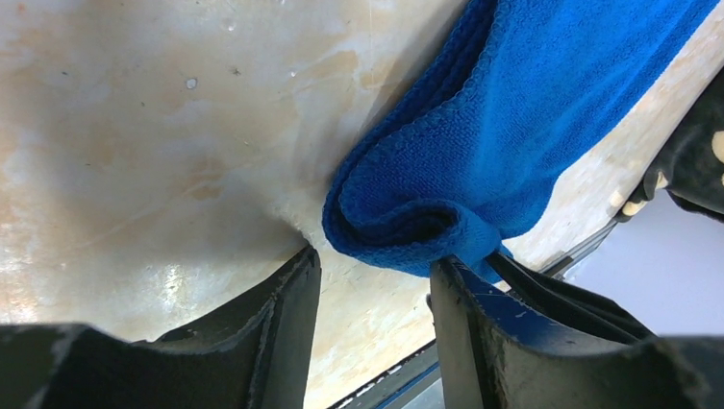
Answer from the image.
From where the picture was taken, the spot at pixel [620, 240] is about 751 mm away.
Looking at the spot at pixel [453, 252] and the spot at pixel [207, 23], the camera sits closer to the spot at pixel [207, 23].
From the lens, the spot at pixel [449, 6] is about 116 mm away.
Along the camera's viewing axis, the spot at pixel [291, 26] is 90 mm out.
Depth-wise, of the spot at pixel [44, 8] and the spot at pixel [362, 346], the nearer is the spot at pixel [44, 8].
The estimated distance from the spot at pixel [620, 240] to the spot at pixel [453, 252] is 744 mm.
